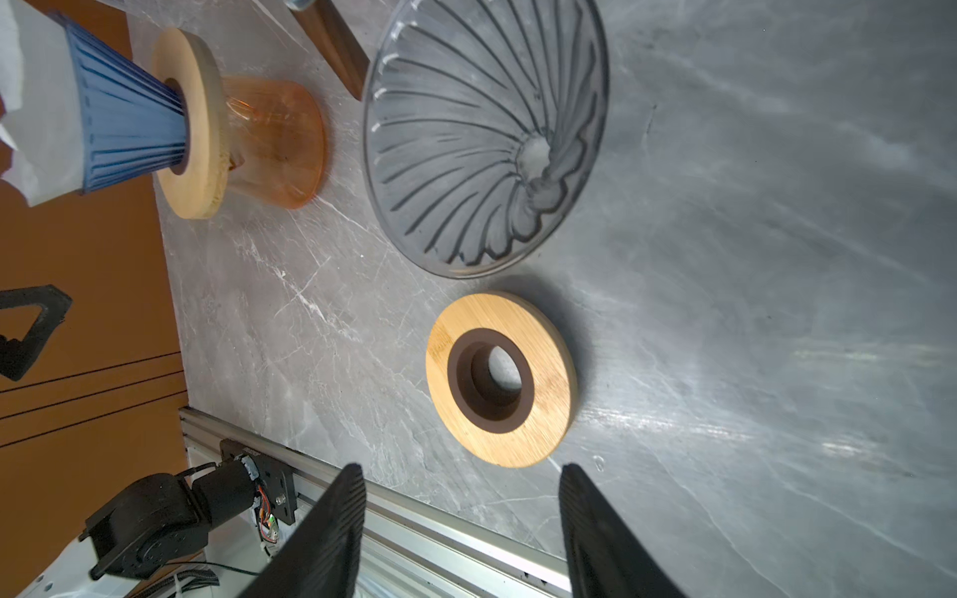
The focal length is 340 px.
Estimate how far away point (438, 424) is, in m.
0.266
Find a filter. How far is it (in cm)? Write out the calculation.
Position in the image: (131, 110)
Endpoints: (79, 102), (169, 87)
Apparent span = sqrt((169 - 79)^2 + (102 - 87)^2) = 91 px
Real span ≈ 5.5 cm
Distance = focal length * real span / apparent span = 340 * 5.5 / 91 = 20.5 cm
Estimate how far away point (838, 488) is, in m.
0.140
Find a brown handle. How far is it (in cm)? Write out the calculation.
Position in the image: (324, 26)
Endpoints: (320, 52), (351, 31)
Apparent span = sqrt((351 - 320)^2 + (52 - 31)^2) = 37 px
Real span ≈ 2.1 cm
Distance = focal length * real span / apparent span = 340 * 2.1 / 37 = 19.3 cm
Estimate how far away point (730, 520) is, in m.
0.162
